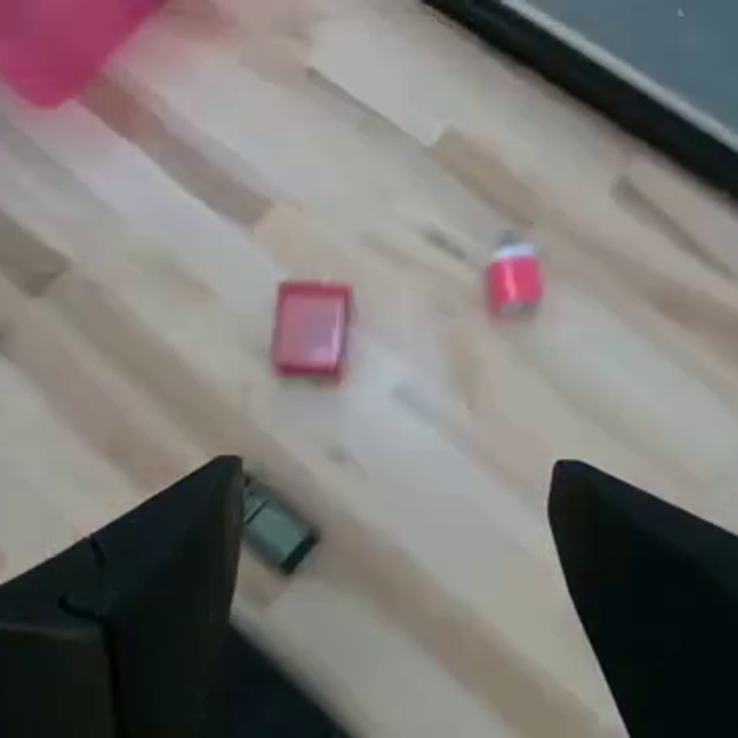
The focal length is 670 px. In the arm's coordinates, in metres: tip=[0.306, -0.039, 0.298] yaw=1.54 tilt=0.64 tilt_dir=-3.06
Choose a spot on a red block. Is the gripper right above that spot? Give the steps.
Red block: at (310, 326)
Going straight down, the gripper lands at: (395, 537)
Error right in the image ≈ -0.050 m
Error up in the image ≈ 0.127 m
Image right, in the arm's axes = (cos(yaw), sin(yaw)) = (cos(1.54), sin(1.54)) = (0.031, 1.000)
Image up, in the arm's axes = (-sin(yaw), cos(yaw)) = (-1.000, 0.031)
Move = error right · image right + error up · image up = -0.050 · (0.031, 1.000) + 0.127 · (-1.000, 0.031) = (-0.129, -0.046) m
Target = tip + move = (0.306, -0.039) + (-0.129, -0.046) = (0.177, -0.085) m
Distance to move = √((-0.129)² + (-0.046)²) = 0.137 m
Lined up (within 0.02 m)? 0.137 ≥ 0.02, so no
